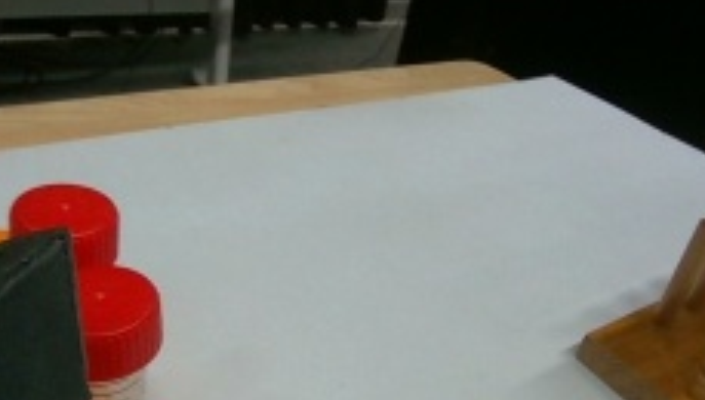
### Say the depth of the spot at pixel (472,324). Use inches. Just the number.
12.6

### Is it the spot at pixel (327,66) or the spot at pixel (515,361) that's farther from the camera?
spot at pixel (327,66)

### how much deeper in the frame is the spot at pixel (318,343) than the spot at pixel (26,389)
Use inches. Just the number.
8.6

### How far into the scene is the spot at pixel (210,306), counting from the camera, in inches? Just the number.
11.8

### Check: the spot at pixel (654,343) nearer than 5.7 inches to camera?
No.

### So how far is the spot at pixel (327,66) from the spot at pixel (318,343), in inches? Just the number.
83.6

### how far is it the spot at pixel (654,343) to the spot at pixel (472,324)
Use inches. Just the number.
3.3

